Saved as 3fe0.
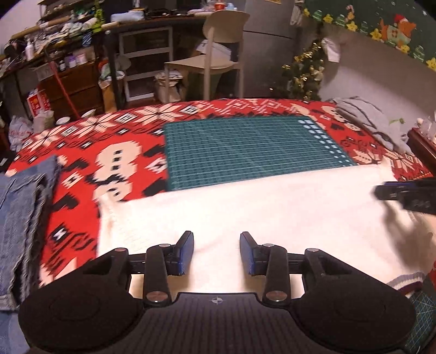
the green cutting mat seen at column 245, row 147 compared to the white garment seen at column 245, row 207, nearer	white garment
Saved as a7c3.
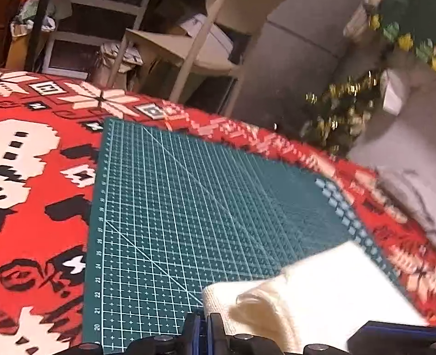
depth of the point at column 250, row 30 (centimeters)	110.7
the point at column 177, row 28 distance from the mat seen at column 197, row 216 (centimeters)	152.5
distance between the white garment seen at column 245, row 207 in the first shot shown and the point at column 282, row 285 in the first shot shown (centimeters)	14.0
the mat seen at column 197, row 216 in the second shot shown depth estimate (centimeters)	26.1
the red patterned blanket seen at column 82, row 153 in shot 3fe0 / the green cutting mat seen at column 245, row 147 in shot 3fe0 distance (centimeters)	26.1
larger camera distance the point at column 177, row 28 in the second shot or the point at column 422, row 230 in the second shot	point at column 177, row 28 in the second shot
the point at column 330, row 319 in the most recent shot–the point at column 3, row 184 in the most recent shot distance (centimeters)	22.1
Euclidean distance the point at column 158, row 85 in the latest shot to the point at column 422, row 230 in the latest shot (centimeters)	128.4
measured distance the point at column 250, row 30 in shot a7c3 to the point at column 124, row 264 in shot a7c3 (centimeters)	109.0
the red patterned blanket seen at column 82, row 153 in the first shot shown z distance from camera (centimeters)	27.1
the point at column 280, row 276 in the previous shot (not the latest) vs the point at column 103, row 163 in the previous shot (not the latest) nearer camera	point at column 280, row 276 in the previous shot (not the latest)
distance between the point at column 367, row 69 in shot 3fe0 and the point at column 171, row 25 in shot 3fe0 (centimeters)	150.4
